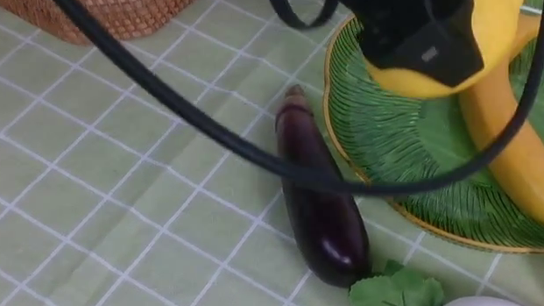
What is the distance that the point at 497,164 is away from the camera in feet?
1.700

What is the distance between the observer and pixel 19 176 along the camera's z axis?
1.779 feet

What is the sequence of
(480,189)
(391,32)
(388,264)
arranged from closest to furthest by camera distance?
(391,32)
(388,264)
(480,189)

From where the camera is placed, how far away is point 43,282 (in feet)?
1.618

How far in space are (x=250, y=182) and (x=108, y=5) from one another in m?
0.171

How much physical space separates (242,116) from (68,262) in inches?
6.31

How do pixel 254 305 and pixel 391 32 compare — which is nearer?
pixel 391 32

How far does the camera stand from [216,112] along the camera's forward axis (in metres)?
0.576

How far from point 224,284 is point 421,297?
0.402 ft

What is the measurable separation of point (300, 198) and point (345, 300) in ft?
0.224

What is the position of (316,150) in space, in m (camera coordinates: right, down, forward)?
(0.029, -0.002, 0.513)

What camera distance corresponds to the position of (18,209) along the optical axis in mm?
526

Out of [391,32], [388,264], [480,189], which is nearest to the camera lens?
[391,32]

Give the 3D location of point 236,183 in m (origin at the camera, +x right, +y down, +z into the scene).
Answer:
(-0.024, 0.021, 0.537)

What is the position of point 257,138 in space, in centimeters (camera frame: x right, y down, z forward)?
(-1.0, -1.0, 56.0)

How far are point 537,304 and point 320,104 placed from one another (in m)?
0.204

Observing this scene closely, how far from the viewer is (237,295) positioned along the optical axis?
487 mm

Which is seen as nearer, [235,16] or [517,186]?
[517,186]

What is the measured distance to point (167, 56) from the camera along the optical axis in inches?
24.02

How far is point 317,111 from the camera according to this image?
0.572 metres

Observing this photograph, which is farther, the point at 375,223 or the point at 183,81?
the point at 183,81

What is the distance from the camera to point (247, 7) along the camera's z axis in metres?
0.643
